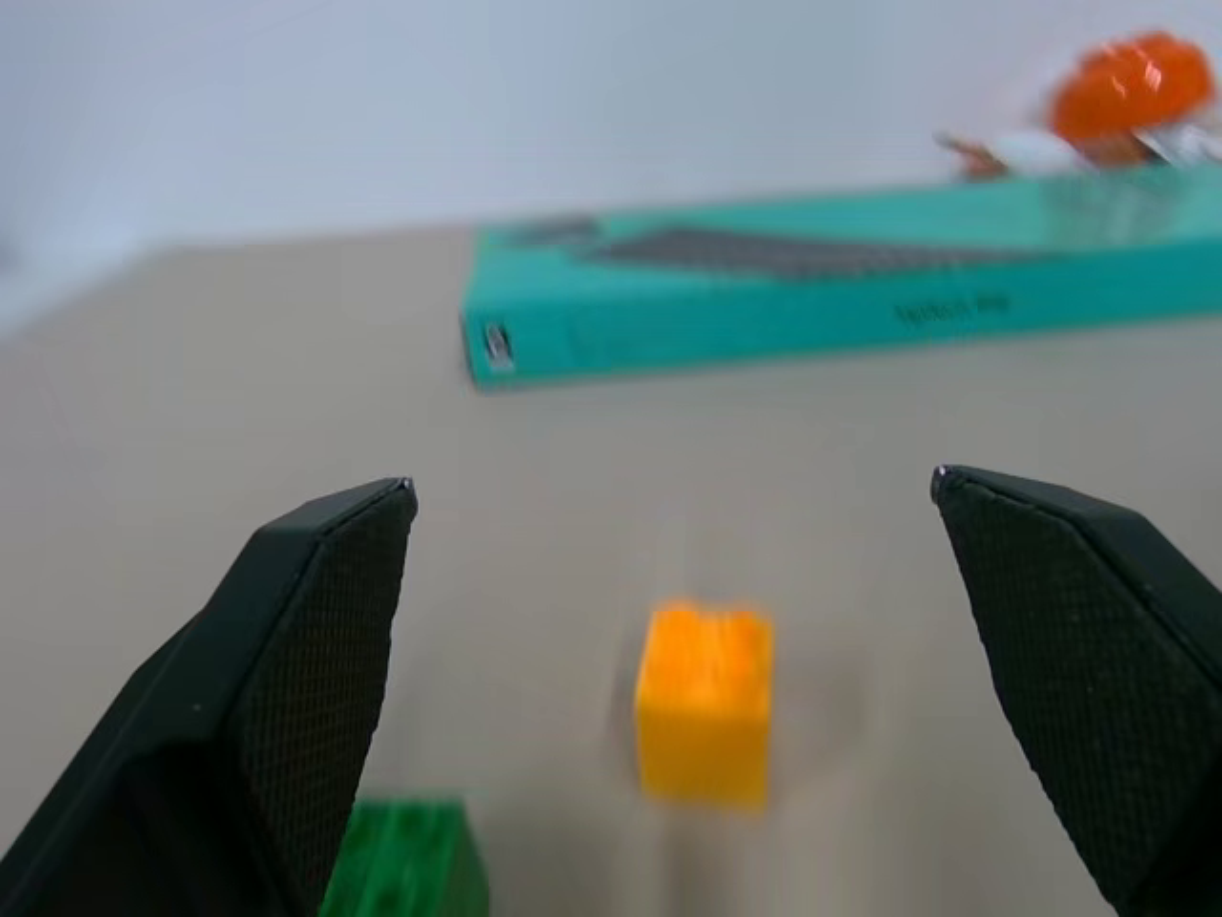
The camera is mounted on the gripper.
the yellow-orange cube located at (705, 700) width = 31 mm
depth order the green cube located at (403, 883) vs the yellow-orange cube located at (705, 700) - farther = the yellow-orange cube
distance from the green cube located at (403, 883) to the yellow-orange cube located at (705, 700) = 72 mm
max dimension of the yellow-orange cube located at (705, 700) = 48 mm
